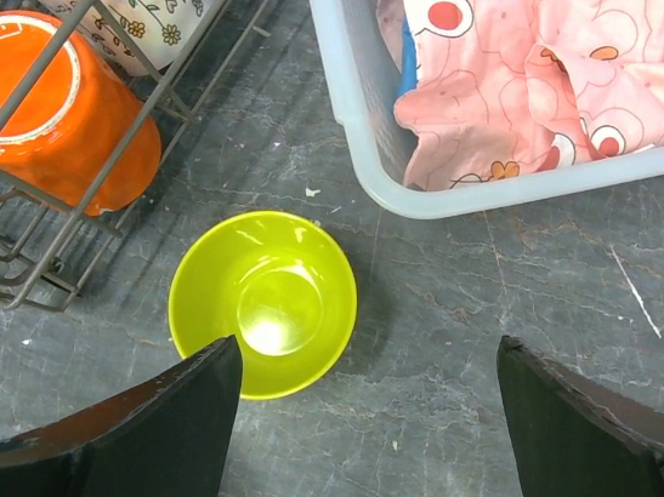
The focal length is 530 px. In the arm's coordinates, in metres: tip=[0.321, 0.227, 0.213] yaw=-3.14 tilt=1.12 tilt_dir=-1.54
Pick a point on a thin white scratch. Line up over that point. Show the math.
Thin white scratch: at (635, 292)
Where the gripper would land: (389, 382)
Offset right in the picture: about 0.165 m
Offset up in the picture: about 0.059 m
Picture right, in the arm's axes = (cos(yaw), sin(yaw)) = (cos(-3.14), sin(-3.14)) = (-1.000, -0.002)
Picture up, in the arm's axes = (-sin(yaw), cos(yaw)) = (0.002, -1.000)
Move = offset right * picture right + offset up * picture up = 0.165 * (-1.000, -0.002) + 0.059 * (0.002, -1.000) = (-0.165, -0.059) m
New position = tip + move = (0.321, 0.227) + (-0.165, -0.059) = (0.156, 0.168) m
Length of the move = sqrt((-0.165)^2 + (-0.059)^2) = 0.175 m
Lined up to begin with (within 0.02 m)? 0.175 >= 0.02, so no
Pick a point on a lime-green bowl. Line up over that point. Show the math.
Lime-green bowl: at (264, 281)
Where the gripper would land: (389, 382)
Offset right in the picture: about -0.084 m
Offset up in the picture: about 0.067 m
Picture right, in the arm's axes = (cos(yaw), sin(yaw)) = (cos(-3.14), sin(-3.14)) = (-1.000, -0.002)
Picture up, in the arm's axes = (-sin(yaw), cos(yaw)) = (0.002, -1.000)
Move = offset right * picture right + offset up * picture up = -0.084 * (-1.000, -0.002) + 0.067 * (0.002, -1.000) = (0.084, -0.067) m
New position = tip + move = (0.321, 0.227) + (0.084, -0.067) = (0.405, 0.160) m
Length of the move = sqrt(0.084^2 + (-0.067)^2) = 0.107 m
Lined up to begin with (within 0.02 m)? 0.107 >= 0.02, so no
